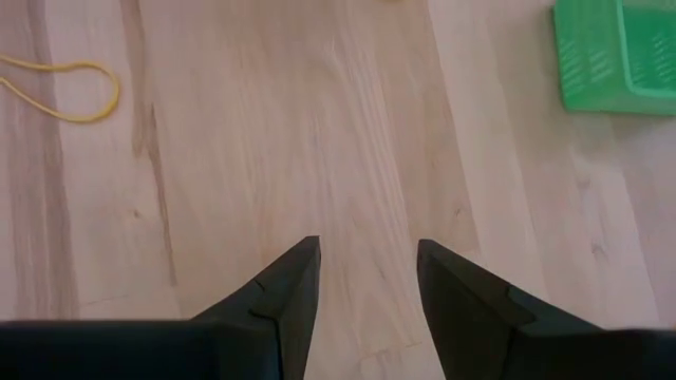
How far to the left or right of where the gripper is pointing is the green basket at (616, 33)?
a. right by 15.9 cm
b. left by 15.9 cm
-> a
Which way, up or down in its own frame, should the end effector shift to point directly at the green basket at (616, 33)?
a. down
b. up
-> b
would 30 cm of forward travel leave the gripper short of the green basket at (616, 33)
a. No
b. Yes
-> a
